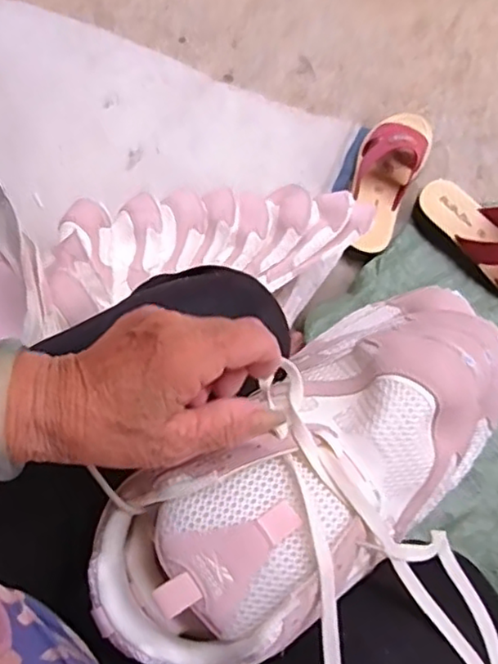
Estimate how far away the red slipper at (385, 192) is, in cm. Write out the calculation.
Opposite edges: (414, 114), (354, 252)
Actual size parallel to the image plane ≈ 20.1 cm
Size in the image = √((414 − 354)² + (252 − 114)²) = 150 px
Focal length ≈ 640 px
Distance from the camera = focal length × actual size ÷ size in the image = 640 × 20.1 ÷ 150 = 85.8 cm
